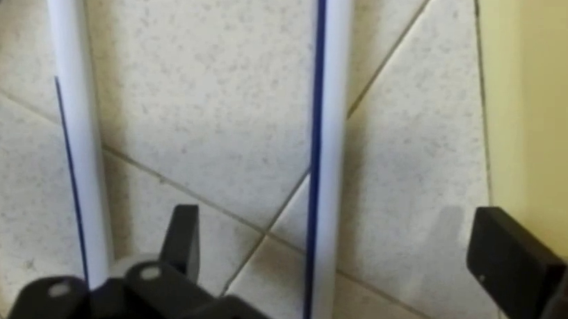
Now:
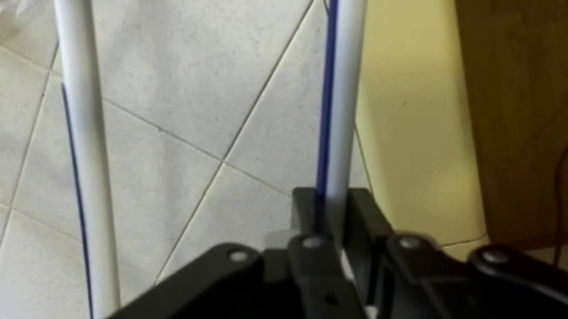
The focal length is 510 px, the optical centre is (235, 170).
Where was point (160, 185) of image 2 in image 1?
hidden
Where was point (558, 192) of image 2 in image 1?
hidden
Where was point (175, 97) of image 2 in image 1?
[197, 124]
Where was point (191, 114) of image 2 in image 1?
[222, 153]
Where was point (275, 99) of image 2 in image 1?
[368, 128]
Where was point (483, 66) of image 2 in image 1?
hidden
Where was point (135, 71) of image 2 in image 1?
[130, 76]
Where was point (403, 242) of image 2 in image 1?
on the gripper
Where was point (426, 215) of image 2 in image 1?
out of view
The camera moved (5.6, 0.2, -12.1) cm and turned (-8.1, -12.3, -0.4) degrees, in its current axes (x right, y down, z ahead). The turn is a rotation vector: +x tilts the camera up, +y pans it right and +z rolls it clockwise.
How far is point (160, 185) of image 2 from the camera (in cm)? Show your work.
Same point in image 1: hidden, so can't triangulate
Depth by eye: about 31.1 cm
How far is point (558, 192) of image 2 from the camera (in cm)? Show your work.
Same point in image 1: hidden, so can't triangulate
Depth by eye: about 111.9 cm
